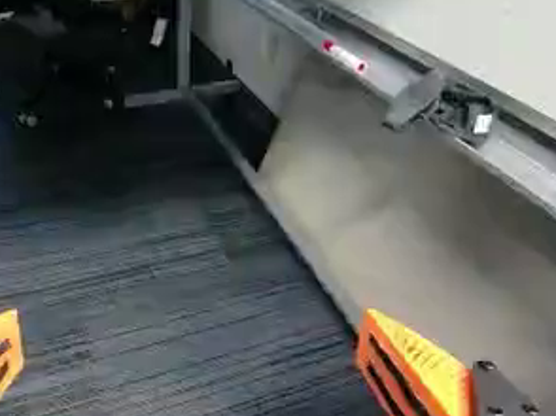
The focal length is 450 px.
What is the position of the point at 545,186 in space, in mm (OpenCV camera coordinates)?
(325, -26, 647)

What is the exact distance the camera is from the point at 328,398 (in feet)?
3.619

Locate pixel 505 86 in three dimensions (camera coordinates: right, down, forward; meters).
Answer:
(0.304, -0.167, 0.706)

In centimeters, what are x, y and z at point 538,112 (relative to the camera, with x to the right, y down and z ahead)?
(32.8, -12.3, 67.3)

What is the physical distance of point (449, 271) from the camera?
1003 millimetres

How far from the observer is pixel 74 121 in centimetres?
184.0

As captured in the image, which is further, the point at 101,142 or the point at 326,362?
the point at 101,142

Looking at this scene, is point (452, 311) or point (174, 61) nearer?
point (452, 311)

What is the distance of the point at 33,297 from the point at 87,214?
0.369 metres

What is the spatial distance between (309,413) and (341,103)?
76.6cm

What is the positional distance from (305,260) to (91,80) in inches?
58.13

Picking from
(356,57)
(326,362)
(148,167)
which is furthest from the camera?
(148,167)

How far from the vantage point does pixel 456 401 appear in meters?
0.139

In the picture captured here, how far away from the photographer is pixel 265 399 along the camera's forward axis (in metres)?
1.064

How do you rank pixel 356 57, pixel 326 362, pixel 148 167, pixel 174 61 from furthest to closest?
pixel 174 61 → pixel 148 167 → pixel 326 362 → pixel 356 57

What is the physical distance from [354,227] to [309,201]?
0.700 feet

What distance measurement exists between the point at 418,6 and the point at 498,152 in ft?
0.916

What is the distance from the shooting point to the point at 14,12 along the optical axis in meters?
1.600

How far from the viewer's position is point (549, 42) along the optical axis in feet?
2.111

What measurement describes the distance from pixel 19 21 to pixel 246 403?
1.600m

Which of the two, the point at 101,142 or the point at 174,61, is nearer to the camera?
the point at 101,142

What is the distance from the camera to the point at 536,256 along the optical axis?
84.4 cm

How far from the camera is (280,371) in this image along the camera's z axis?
1129 mm
